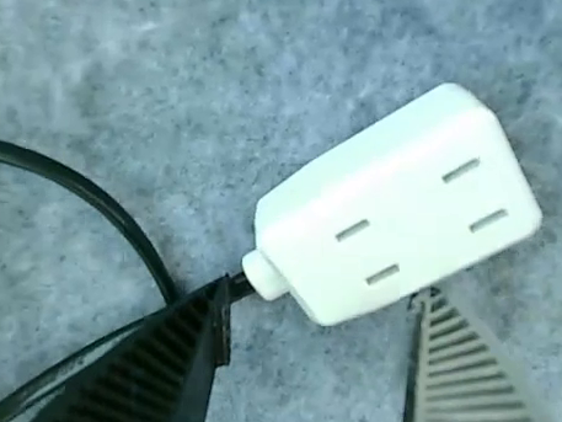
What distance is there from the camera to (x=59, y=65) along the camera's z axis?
10.8 centimetres

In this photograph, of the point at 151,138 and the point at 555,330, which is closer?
the point at 151,138

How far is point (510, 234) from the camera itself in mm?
106

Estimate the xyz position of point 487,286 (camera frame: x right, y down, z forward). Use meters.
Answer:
(0.050, 0.018, 0.136)

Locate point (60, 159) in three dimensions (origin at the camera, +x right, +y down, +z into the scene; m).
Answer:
(-0.046, -0.011, 0.116)

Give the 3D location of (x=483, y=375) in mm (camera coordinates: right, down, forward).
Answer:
(34, 27, 93)

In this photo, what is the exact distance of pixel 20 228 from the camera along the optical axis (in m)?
0.122

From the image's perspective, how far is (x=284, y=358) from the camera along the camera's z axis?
14.2 cm

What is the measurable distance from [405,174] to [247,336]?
0.062 meters

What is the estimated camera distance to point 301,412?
0.494 ft

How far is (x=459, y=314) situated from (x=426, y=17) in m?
0.058

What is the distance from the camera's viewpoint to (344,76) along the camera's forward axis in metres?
0.112

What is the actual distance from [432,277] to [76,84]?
0.263 feet

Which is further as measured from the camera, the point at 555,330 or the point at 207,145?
the point at 555,330

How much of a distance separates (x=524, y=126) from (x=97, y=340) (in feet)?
0.361

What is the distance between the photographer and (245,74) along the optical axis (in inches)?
4.36

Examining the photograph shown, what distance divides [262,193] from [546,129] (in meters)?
0.061

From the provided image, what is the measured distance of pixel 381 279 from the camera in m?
0.111

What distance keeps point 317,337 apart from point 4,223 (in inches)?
3.09

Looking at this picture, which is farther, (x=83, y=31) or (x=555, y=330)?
(x=555, y=330)

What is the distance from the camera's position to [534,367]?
0.148 metres
